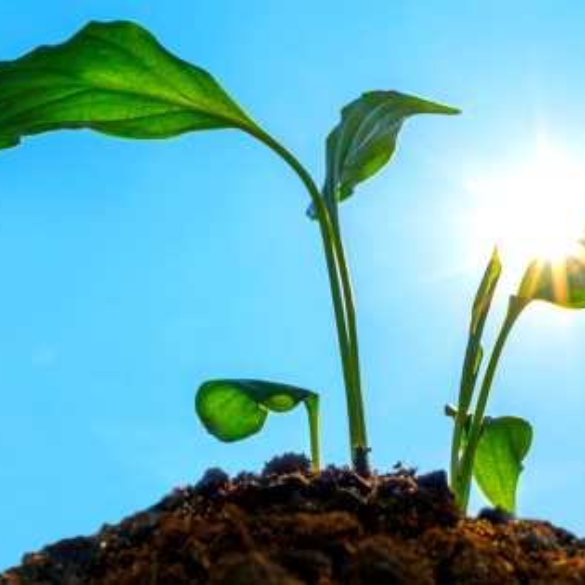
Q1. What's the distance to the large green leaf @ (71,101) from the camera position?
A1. 15.3 centimetres

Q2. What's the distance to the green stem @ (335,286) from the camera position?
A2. 16.1 centimetres

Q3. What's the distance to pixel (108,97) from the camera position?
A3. 15.4 centimetres

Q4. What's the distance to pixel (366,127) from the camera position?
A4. 17.4 centimetres

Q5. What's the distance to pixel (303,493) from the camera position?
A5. 12.3 centimetres

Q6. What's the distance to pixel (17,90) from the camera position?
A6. 14.6 centimetres

